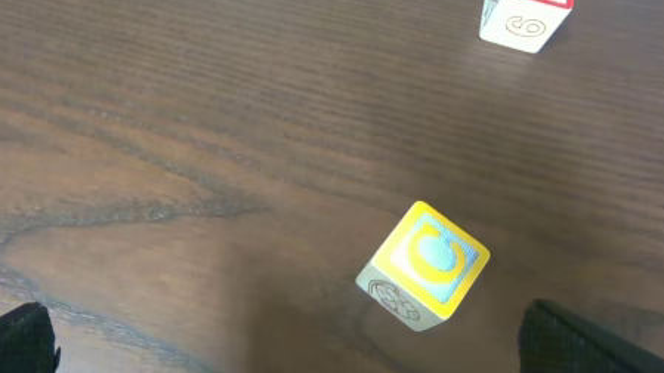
Question: Along the gripper's pointing direction, how far is the fingertip plane from the block @ (417, 277) in mm? Reply in plain English.
Answer: The approach depth from the fingertips to the block @ (417, 277) is about 53 millimetres.

Question: Do you need to move left to be aligned with the block @ (417, 277)?
Answer: No

